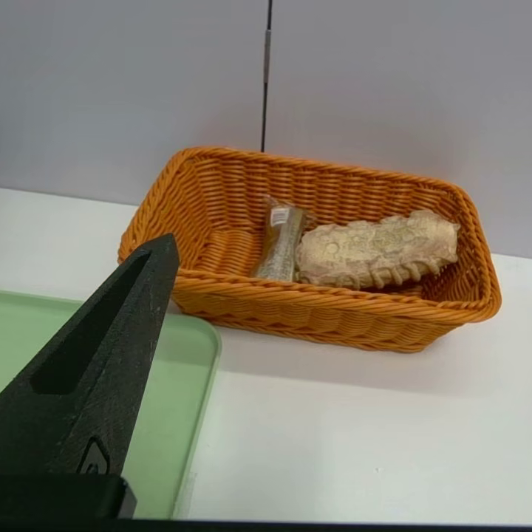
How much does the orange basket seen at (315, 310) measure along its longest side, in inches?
My estimate is 11.6 in.
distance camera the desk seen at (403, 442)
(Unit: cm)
About 36.5 cm.
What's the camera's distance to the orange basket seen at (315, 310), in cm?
Roughly 37.4 cm.
